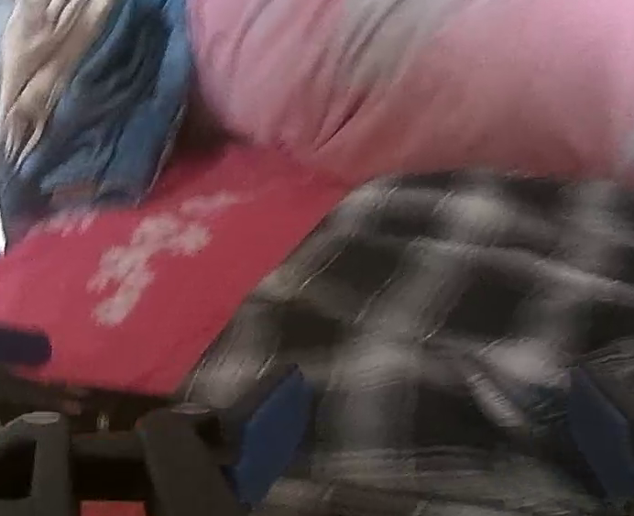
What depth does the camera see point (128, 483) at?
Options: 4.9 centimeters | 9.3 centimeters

9.3 centimeters

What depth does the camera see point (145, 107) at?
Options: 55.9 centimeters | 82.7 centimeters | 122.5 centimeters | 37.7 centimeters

55.9 centimeters

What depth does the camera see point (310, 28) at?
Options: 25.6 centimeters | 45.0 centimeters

45.0 centimeters

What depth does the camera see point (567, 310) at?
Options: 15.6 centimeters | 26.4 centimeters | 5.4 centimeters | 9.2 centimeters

26.4 centimeters

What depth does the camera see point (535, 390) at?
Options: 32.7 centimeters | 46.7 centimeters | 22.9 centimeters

22.9 centimeters

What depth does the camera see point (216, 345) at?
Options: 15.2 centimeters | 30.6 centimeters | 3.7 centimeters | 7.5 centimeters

30.6 centimeters

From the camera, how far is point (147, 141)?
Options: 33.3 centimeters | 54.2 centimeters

54.2 centimeters

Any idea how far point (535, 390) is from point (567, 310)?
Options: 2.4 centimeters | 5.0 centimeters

5.0 centimeters

